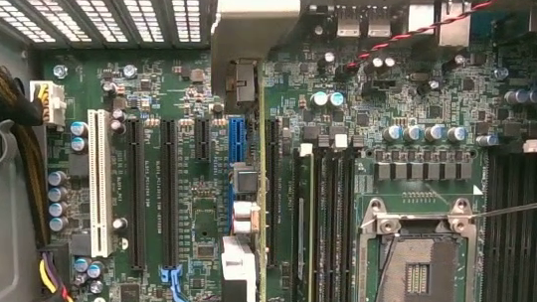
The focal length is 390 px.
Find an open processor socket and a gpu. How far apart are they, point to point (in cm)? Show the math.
Open processor socket: at (418, 280), depth ≈ 24.7 cm
Gpu: at (239, 288), depth ≈ 12.3 cm
Difference across the image ≈ 12.3 cm
Depth difference = 24.7 - 12.3 = 12.4 cm
Straight-line distance = √(difference across the image² + depth difference²) = √(12.3² + 12.4²) = 17.5 cm
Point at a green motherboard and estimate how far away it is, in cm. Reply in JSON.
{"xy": [168, 101], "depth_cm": 23.6}
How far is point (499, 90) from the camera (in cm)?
24.1
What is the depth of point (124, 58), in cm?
23.3
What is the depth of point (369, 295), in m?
0.246
